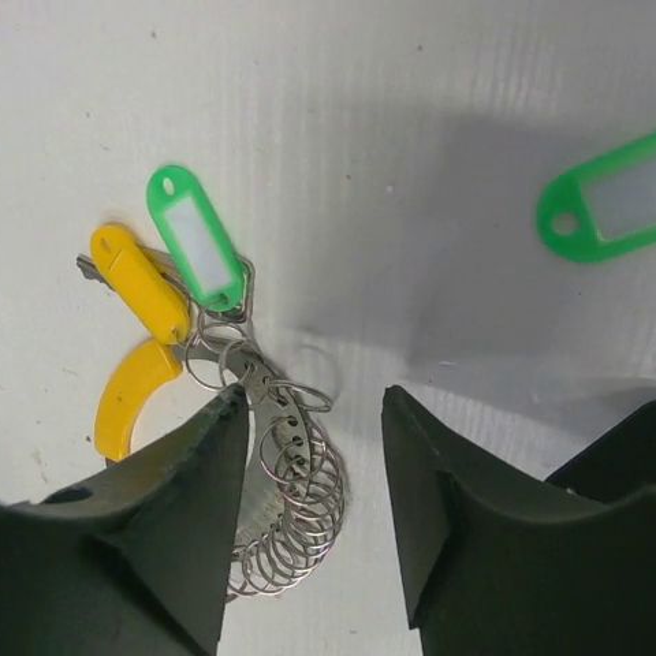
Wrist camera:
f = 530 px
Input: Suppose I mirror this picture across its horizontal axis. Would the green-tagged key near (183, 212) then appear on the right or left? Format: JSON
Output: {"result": "left"}
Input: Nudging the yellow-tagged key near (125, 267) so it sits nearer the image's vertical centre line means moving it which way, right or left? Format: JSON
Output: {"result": "right"}
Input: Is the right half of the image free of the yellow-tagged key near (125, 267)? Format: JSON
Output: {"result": "yes"}
